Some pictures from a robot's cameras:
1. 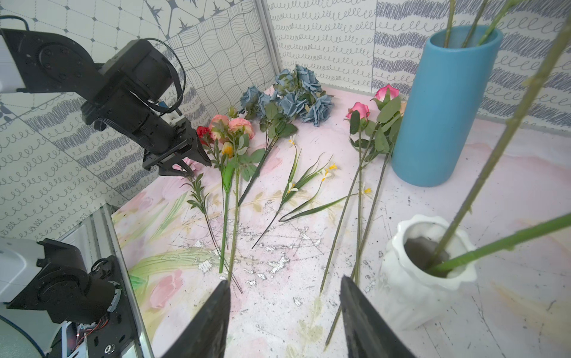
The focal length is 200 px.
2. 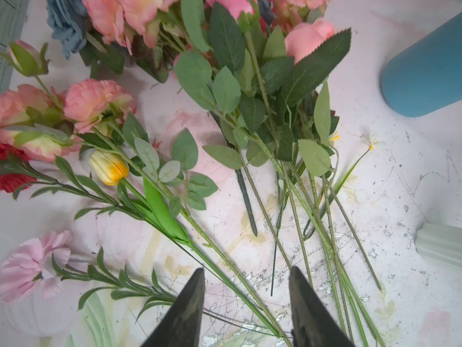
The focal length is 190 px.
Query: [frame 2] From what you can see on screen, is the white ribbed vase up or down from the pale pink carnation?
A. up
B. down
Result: B.
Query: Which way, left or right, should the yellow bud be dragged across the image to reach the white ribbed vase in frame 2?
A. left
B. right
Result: B.
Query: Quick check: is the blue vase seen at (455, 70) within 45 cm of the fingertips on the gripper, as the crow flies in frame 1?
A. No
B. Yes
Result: B.
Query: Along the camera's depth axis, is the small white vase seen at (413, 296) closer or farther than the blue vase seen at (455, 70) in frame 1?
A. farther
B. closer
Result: B.
